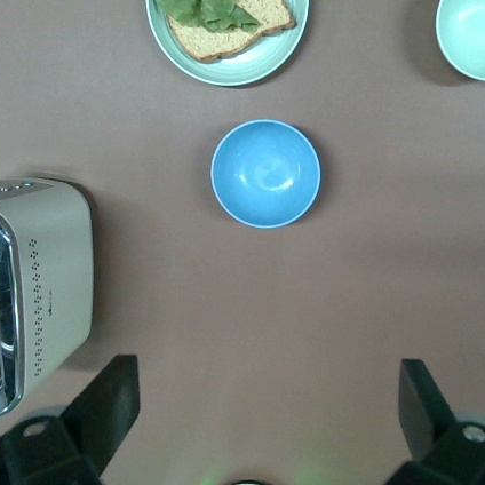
> Camera view: the blue bowl at (264, 171) left or right of the gripper?
left
> how far do the fingers have to go forward to get to the blue bowl at (264, 171)
I need it in cm.
43.7
> On the wrist camera, does the arm need to shift up or down to be pointed dead at the blue bowl at (264, 171)?
up
